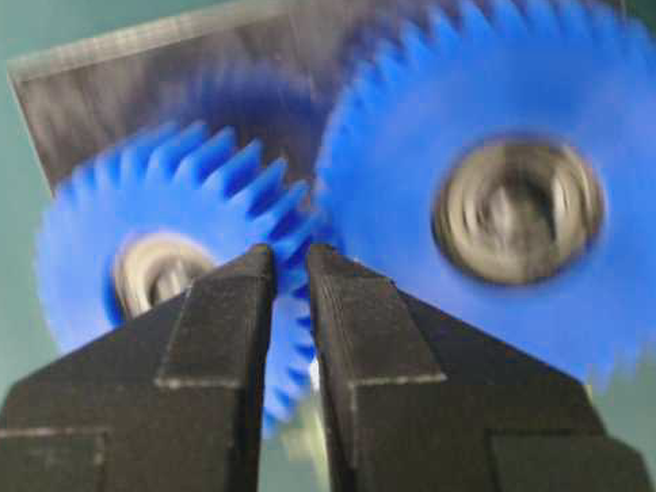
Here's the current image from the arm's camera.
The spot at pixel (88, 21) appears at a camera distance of 22.5 centimeters.
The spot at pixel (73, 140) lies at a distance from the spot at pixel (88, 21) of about 3.1 centimeters.
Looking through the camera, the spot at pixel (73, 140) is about 22.3 centimeters away.
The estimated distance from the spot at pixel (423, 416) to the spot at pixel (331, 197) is 10.1 centimeters.
